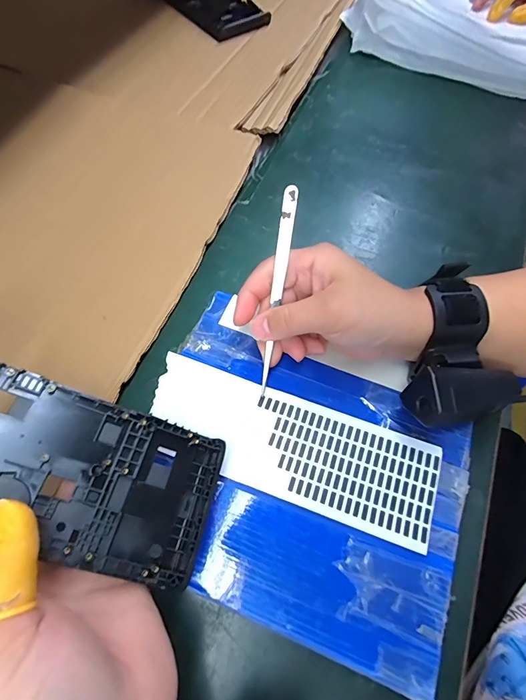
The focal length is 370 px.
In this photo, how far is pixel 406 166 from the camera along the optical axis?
384 millimetres

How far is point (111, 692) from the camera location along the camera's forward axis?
12.9 centimetres

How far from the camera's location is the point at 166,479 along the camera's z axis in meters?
0.198

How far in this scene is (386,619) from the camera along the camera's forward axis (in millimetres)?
204

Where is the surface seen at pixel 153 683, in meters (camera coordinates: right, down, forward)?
(-0.042, 0.128, 0.143)

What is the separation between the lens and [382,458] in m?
0.240

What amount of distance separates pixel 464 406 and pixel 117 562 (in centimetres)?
20.3

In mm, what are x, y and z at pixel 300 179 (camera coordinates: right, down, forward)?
(37, -166, 362)

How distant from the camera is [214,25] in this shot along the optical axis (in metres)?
0.462

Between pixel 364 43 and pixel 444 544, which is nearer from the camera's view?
pixel 444 544

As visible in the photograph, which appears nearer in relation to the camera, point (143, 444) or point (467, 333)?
point (143, 444)

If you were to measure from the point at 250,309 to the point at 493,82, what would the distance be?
457mm

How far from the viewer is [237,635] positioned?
20.7cm

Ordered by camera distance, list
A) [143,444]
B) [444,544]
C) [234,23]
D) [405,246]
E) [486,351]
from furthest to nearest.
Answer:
[234,23]
[405,246]
[486,351]
[444,544]
[143,444]

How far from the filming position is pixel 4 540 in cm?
14.1

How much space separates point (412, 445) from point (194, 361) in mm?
157

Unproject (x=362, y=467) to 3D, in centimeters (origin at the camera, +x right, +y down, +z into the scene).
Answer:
(6.3, 7.4, 23.7)

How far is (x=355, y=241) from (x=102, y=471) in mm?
271

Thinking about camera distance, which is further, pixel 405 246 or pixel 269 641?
pixel 405 246

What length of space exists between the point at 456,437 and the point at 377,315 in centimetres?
10.7

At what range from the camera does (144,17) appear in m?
0.621

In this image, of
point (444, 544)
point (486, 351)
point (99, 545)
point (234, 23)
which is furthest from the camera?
point (234, 23)

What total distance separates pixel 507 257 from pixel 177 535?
1.157ft
